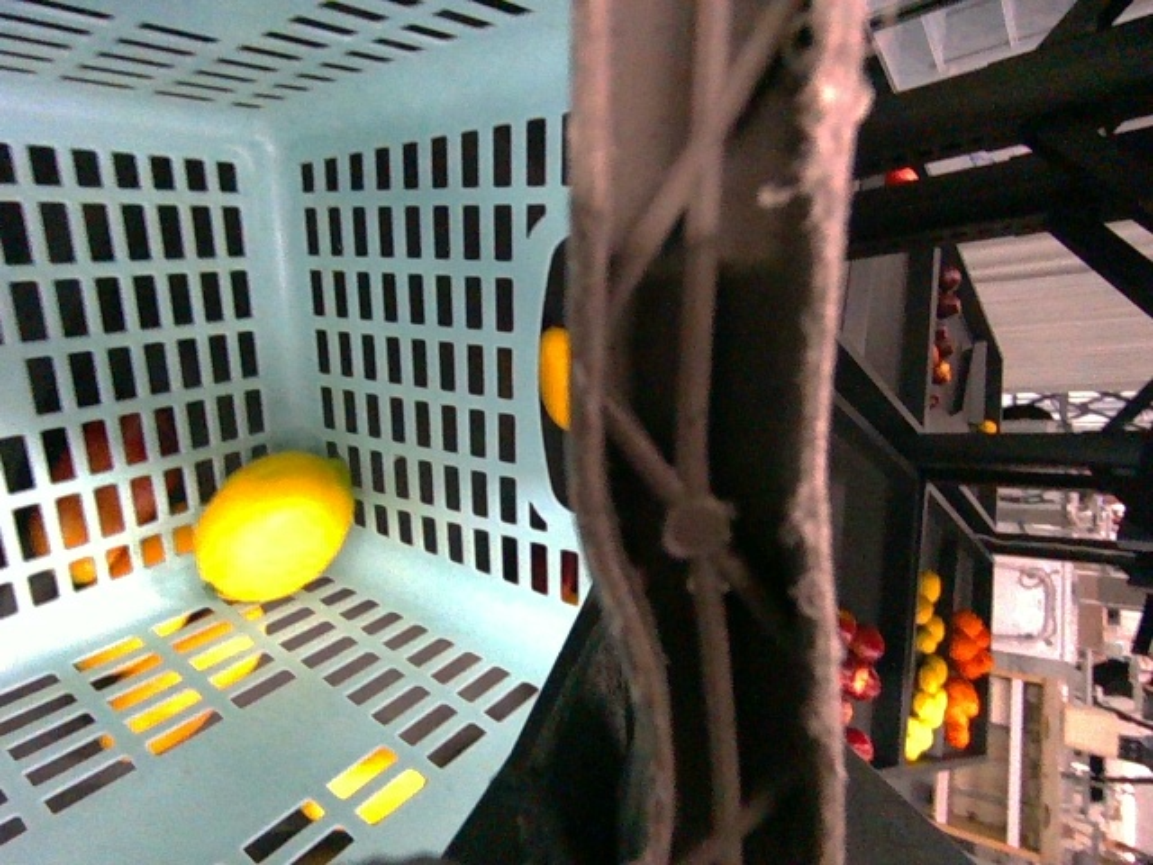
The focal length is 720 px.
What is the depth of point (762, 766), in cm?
5.3
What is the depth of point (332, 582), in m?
0.34
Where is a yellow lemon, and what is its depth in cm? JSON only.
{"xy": [274, 525], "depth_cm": 30.0}
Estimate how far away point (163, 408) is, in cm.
29.3
